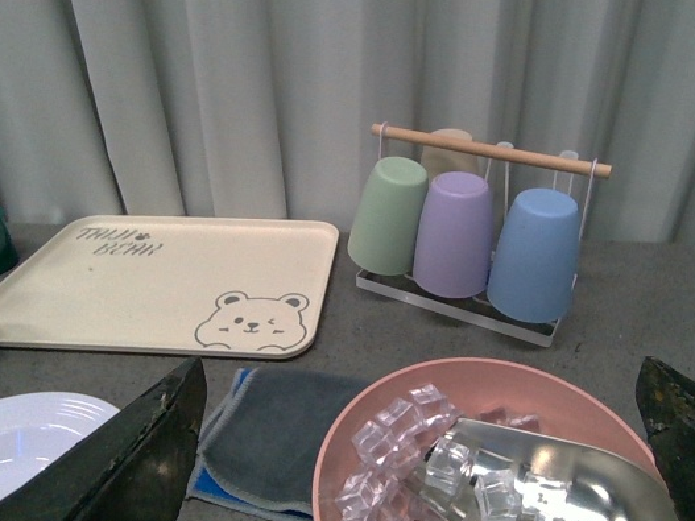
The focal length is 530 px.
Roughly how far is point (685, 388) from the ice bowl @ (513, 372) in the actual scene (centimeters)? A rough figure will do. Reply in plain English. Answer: A straight line from point (685, 388) to the ice bowl @ (513, 372) would be 29cm long.
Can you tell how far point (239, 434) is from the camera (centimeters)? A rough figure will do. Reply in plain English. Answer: In this image, the depth of point (239, 434) is roughly 43cm.
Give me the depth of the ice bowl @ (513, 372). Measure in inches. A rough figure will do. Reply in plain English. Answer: Relative to the camera, the ice bowl @ (513, 372) sits at a depth of 14in.
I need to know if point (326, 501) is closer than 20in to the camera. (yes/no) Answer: yes
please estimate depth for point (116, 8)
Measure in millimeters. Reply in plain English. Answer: In this image, the depth of point (116, 8) is roughly 587mm.
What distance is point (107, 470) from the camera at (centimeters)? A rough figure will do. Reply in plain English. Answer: The depth of point (107, 470) is 7cm.
